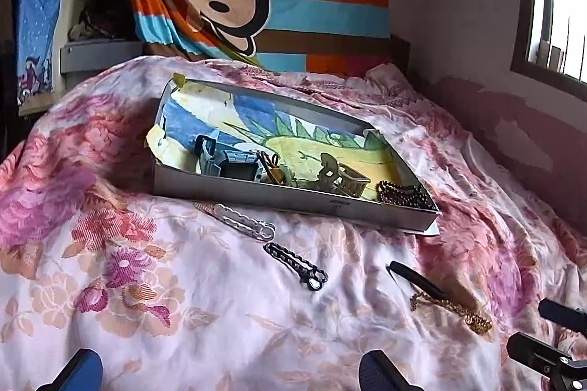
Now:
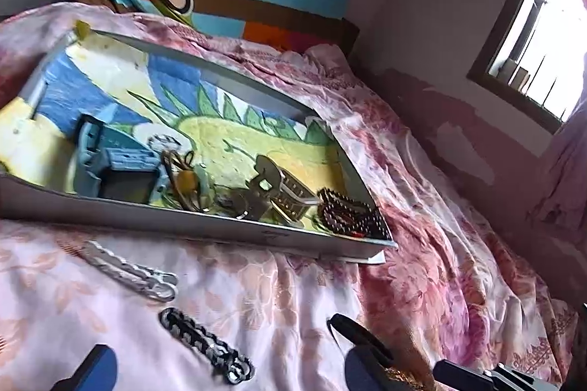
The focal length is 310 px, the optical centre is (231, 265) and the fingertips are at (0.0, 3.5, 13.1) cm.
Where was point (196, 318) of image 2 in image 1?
[288, 248]
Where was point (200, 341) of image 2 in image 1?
[290, 260]
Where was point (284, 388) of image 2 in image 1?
[351, 295]
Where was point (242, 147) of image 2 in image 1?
[313, 155]
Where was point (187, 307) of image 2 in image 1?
[282, 242]
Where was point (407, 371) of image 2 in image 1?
[456, 303]
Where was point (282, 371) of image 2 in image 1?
[350, 285]
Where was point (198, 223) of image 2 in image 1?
[287, 194]
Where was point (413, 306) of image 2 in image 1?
[460, 259]
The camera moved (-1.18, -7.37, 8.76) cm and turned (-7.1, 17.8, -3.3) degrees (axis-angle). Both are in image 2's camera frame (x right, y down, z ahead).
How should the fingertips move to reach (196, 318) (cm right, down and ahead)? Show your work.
In image 1: (288, 248)
Lens distortion: small
Without the rotation = (288, 248) rotated by (7.1, -17.8, 3.3) degrees = (193, 210)
Parallax in y = 210 − 318 = -108 px
Pixels from centre = 210 − 265 = -55 px
Depth = (focal length × move down − pixels from centre × move ahead) ÷ parallax = (310 × (-7.37) − (-55) × 8.76) ÷ (-108) = (-2284.7 − (-481.8)) ÷ (-108) = -1802.9 ÷ (-108) = 16.7 cm
Right of the camera = (x − centre x) × depth ÷ focal length = (196 − 231) × 16.7 ÷ 310 = -1.9 cm
Down from the camera = (y − centre y) × depth ÷ focal length = (318 − 265) × 16.7 ÷ 310 = 2.9 cm
Offset = (right, down, depth) − fingertips = (-1.9, 2.9, 16.7) − (0.0, 3.5, 13.1) = (-1.9, -0.6, 3.6) cm
Between the fingers? no
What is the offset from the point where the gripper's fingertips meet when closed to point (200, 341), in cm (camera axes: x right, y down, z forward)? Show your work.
In image 1: (290, 260)
Lens distortion: small
Without the rotation = (290, 260) rotated by (7.1, -17.8, 3.3) degrees = (194, 222)
Parallax in y = 222 − 341 = -119 px
Pixels from centre = 222 − 265 = -43 px
Depth = (focal length × move down − pixels from centre × move ahead) ÷ parallax = (310 × (-7.37) − (-43) × 8.76) ÷ (-119) = (-2284.7 − (-376.68)) ÷ (-119) = -1908.02 ÷ (-119) = 16.0 cm
Right of the camera ≈ -1.6 cm
Down from the camera ≈ 4.1 cm
Offset = (right, down, depth) − fingertips = (-1.6, 4.1, 16.0) − (0.0, 3.5, 13.1) = (-1.6, 0.6, 2.9) cm
Between the fingers? no
